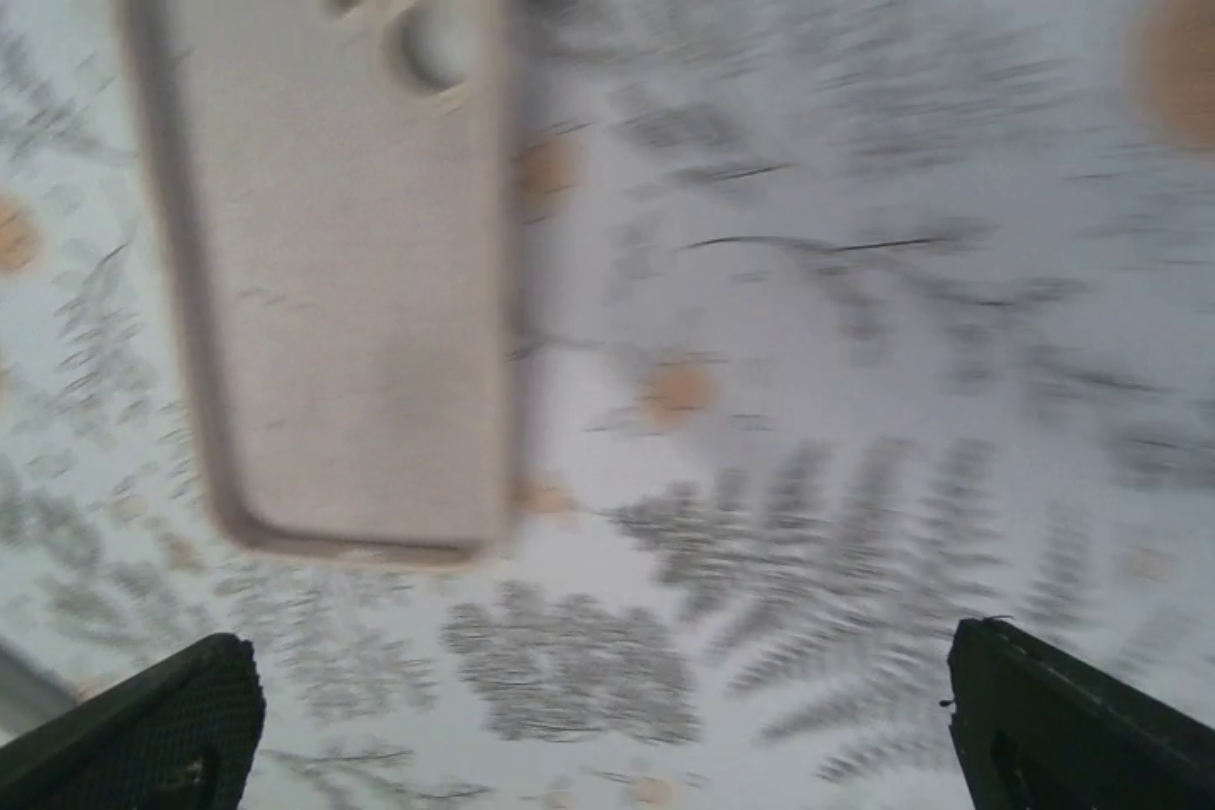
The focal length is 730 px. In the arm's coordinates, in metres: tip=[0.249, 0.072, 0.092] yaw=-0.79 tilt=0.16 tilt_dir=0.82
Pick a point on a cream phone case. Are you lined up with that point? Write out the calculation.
Cream phone case: pixel (331, 164)
Spot straight below the gripper: (616, 453)
Offset right in the image ≈ -0.063 m
Offset up in the image ≈ 0.068 m
Image right, in the arm's axes = (cos(yaw), sin(yaw)) = (cos(-0.79), sin(-0.79)) = (0.704, -0.710)
Image up, in the arm's axes = (-sin(yaw), cos(yaw)) = (0.710, 0.704)
Move = offset right × image right + offset up × image up = -0.063 × (0.704, -0.710) + 0.068 × (0.710, 0.704) = (0.004, 0.093) m
Goal = tip + move = (0.249, 0.072) + (0.004, 0.093) = (0.253, 0.165) m
Length of the move = √(0.004² + 0.093²) = 0.093 m
Lined up (within 0.02 m)? 0.093 ≥ 0.02, so no
